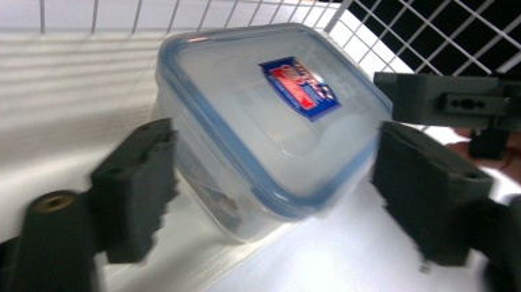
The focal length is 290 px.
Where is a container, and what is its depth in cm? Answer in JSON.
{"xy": [276, 108], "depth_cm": 12.4}
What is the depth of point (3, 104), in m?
0.130
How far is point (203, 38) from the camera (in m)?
0.134
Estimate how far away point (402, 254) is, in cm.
19.1
